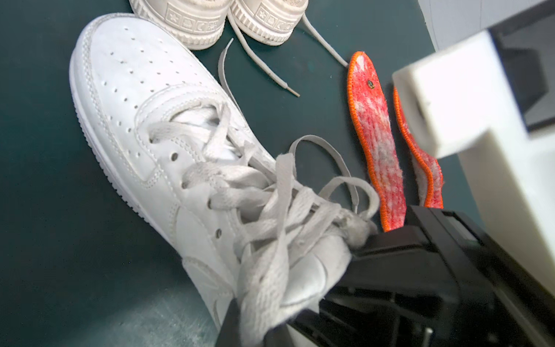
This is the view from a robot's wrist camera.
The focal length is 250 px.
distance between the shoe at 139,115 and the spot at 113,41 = 6 cm
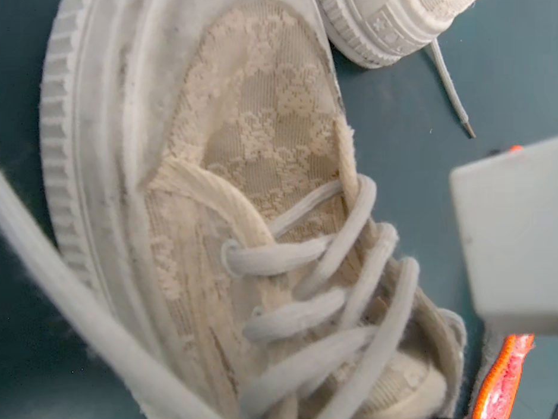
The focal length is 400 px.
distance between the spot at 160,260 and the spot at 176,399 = 3 cm
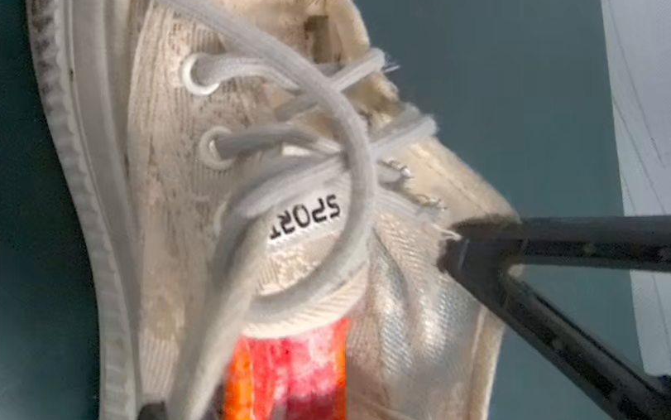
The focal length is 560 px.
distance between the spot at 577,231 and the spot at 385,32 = 12 cm
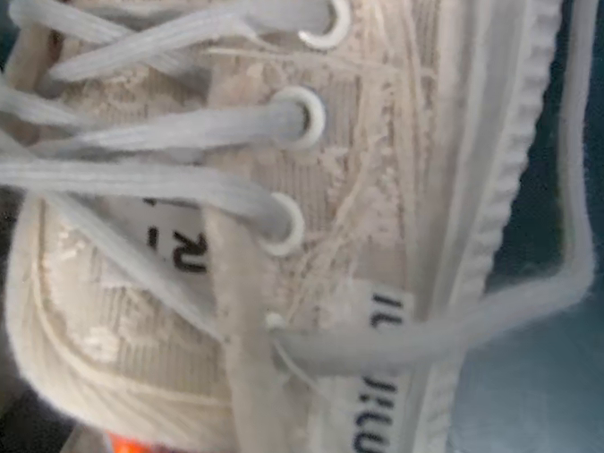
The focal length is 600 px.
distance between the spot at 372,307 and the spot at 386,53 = 4 cm
